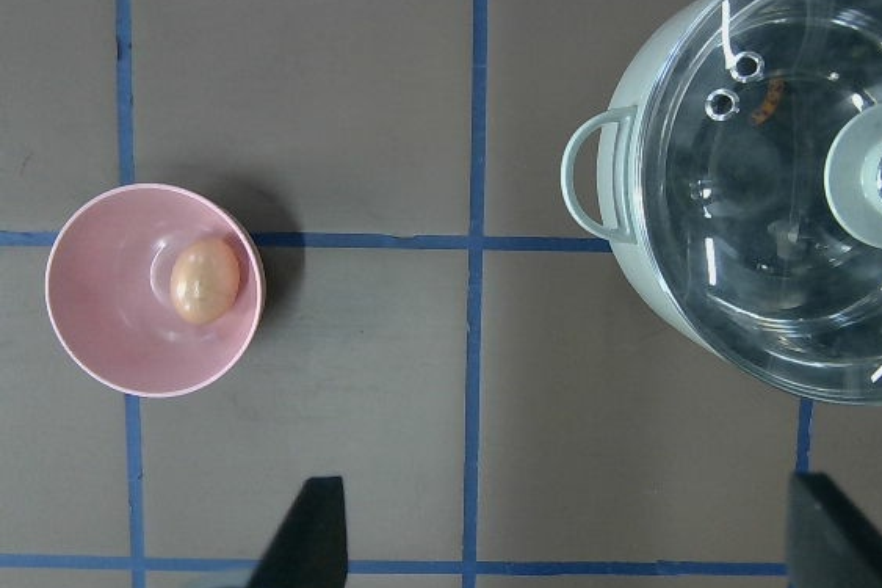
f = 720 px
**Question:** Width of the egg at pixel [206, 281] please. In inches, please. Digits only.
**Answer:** 2.1

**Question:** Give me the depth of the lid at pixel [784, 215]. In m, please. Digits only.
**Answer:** 0.460

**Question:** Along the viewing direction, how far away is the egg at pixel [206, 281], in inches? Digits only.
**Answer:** 18.5

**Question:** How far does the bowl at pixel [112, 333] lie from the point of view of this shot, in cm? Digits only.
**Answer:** 47.7

